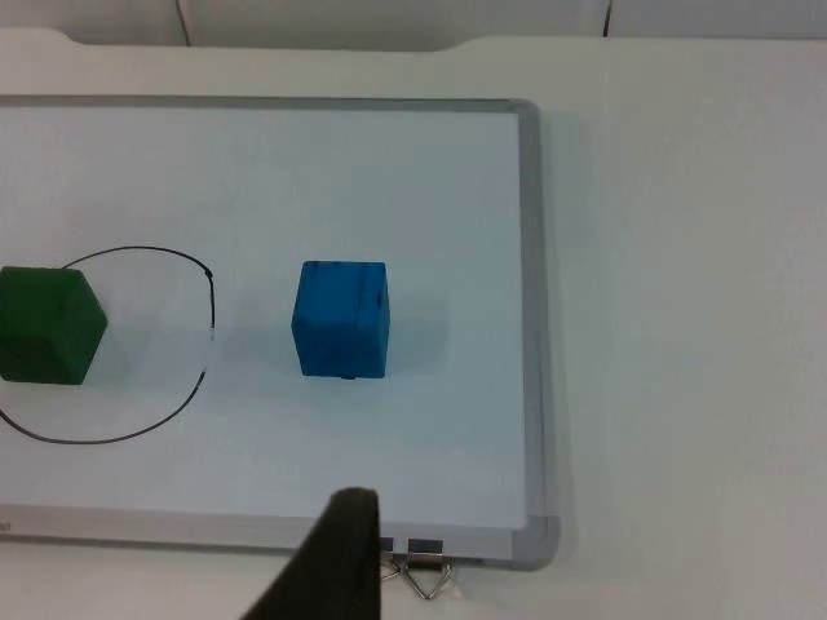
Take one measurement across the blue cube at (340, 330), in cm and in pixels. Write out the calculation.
Physical size ≈ 6.9 cm
Edge pixels: (340, 261), (340, 377)
Size in pixels = 377 − 261 = 116 px
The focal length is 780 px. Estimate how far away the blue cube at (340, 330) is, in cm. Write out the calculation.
Depth = focal length × physical size / size in pixels = 780 × 6.9 / 116 = 46.4 cm
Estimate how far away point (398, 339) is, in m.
0.487
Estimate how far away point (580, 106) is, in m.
0.638
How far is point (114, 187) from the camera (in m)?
0.593
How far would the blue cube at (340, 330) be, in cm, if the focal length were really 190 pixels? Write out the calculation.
Depth = focal length × physical size / size in pixels = 190 × 6.9 / 116 = 11.3 cm
